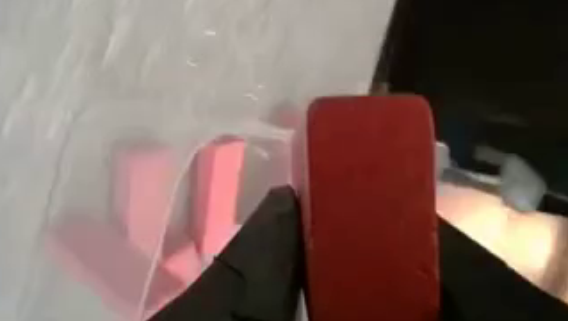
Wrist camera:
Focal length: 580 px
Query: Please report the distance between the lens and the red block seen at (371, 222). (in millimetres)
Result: Depth: 68 millimetres.
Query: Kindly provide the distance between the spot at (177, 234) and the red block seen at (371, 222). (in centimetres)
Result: The distance is about 28.5 centimetres.
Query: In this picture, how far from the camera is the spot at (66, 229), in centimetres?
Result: About 28.9 centimetres from the camera.
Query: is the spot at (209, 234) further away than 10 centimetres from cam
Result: Yes
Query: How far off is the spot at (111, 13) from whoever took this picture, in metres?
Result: Roughly 0.264 metres.
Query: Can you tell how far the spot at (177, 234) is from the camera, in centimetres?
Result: The depth is 34.1 centimetres.
